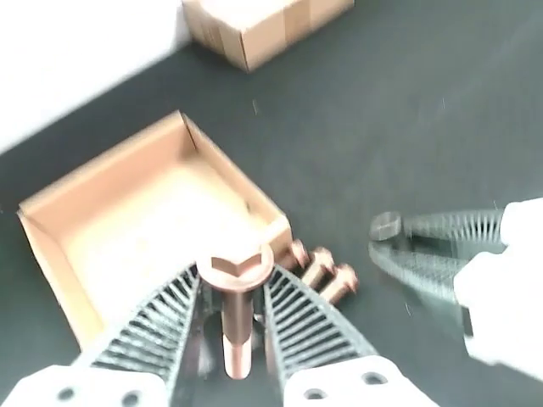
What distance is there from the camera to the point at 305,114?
39.1 centimetres

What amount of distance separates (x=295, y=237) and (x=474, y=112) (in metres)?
0.215

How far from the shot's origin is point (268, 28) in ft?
1.379

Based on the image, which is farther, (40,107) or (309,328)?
(40,107)

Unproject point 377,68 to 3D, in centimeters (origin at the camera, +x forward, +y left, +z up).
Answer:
(41.8, -12.4, 13.9)

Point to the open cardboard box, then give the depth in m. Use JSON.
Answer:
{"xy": [145, 222], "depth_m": 0.335}

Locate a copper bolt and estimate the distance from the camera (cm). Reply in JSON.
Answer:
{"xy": [236, 326], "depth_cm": 12.1}

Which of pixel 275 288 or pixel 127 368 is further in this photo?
pixel 275 288

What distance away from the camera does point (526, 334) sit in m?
0.133

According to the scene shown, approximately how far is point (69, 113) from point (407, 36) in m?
0.389

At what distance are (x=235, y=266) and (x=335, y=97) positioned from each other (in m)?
0.328

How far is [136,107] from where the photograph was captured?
424 millimetres

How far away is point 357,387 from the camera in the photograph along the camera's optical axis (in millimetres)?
71

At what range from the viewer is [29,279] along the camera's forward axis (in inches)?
12.50

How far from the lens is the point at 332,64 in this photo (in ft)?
1.408

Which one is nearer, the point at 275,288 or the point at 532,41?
the point at 275,288

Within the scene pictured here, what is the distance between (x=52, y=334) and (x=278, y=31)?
36.7 centimetres

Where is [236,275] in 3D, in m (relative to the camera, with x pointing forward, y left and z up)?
(0.109, 0.008, -0.022)

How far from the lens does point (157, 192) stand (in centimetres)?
35.1
